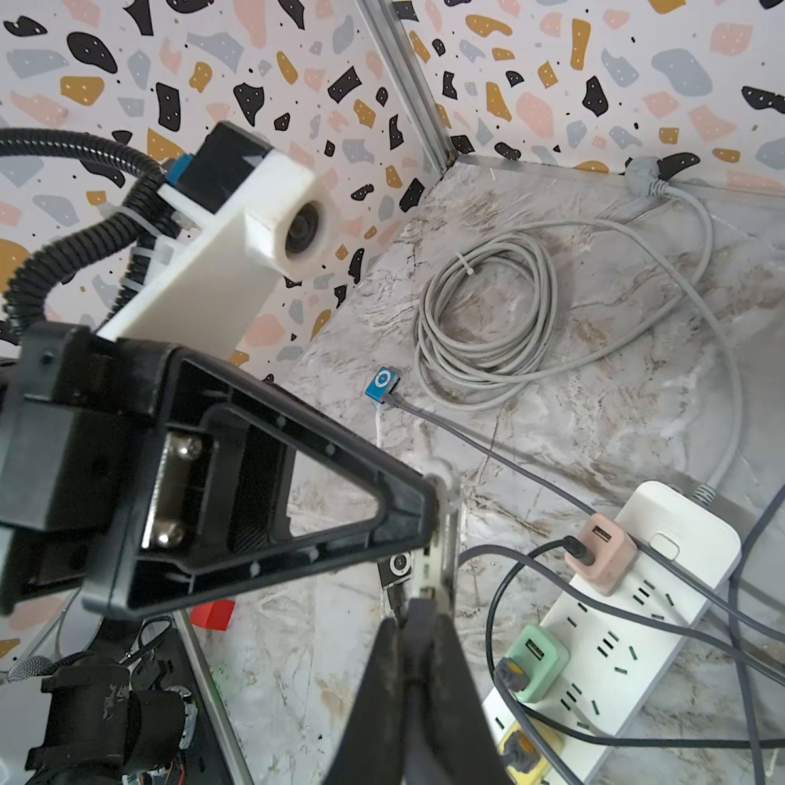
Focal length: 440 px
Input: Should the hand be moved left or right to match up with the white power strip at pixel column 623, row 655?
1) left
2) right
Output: 2) right
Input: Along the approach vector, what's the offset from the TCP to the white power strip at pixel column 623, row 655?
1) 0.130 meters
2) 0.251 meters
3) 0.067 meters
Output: 1) 0.130 meters
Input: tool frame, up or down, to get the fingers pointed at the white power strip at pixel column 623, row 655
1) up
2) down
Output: 2) down
